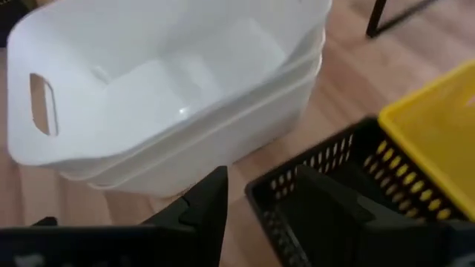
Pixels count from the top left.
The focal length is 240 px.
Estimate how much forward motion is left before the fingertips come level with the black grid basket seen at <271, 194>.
In the pointing direction, the distance still to close between the jaws and the black grid basket seen at <271, 194> is 7.2 centimeters.
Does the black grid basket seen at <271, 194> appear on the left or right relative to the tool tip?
With the gripper as reference, the black grid basket seen at <271, 194> sits to the right.
